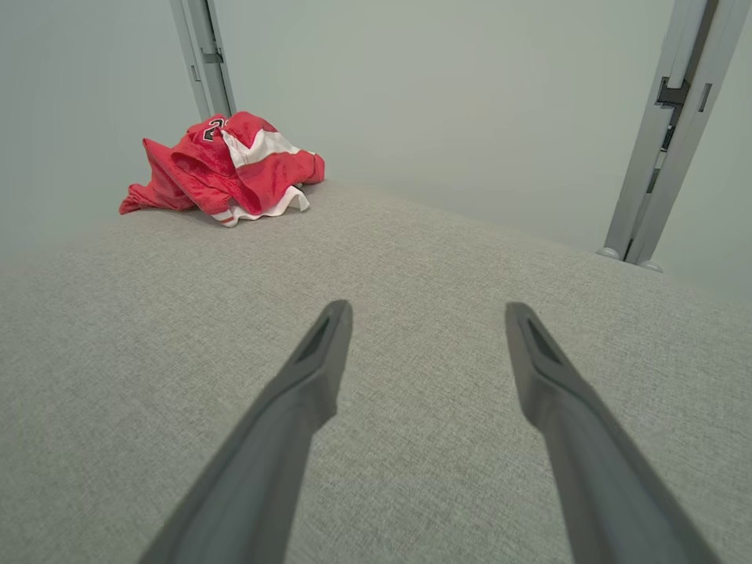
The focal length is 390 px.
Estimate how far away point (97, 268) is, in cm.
35.0
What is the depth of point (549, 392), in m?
0.079
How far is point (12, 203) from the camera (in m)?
0.746
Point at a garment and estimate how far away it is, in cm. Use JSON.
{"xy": [222, 166], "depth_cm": 42.2}
